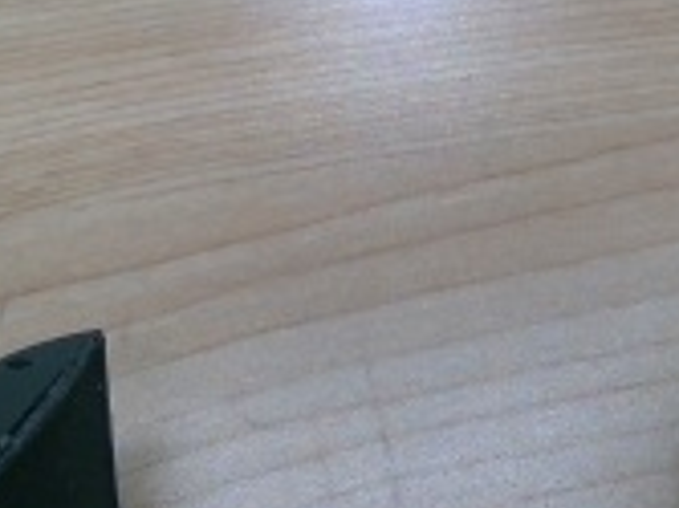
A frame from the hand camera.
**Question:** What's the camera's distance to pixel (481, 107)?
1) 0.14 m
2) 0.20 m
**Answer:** 1

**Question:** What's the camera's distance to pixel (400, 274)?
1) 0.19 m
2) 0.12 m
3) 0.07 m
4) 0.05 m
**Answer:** 2

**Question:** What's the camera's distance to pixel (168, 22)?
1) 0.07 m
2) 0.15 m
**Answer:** 2

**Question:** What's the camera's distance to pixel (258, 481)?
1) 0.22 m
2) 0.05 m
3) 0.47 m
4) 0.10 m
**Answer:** 4

